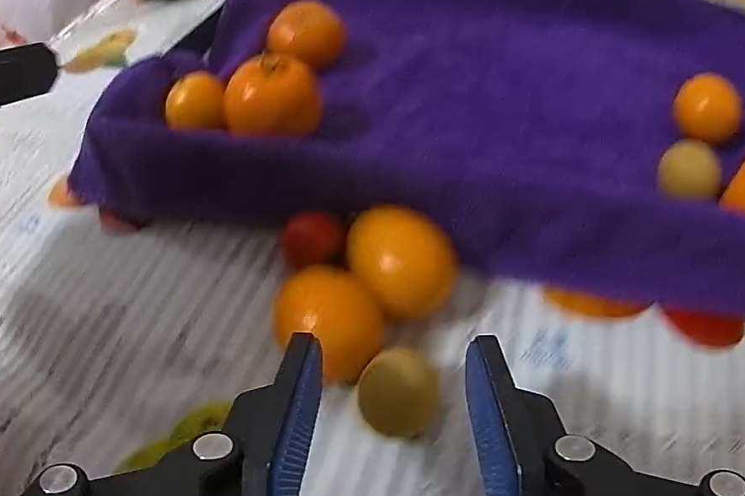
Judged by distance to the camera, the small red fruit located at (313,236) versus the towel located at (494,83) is closer.
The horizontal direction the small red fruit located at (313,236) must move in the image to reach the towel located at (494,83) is right.
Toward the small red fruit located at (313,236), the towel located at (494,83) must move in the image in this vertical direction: down.
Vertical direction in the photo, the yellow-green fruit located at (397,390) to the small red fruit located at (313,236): up.
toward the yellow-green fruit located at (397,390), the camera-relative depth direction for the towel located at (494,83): closer
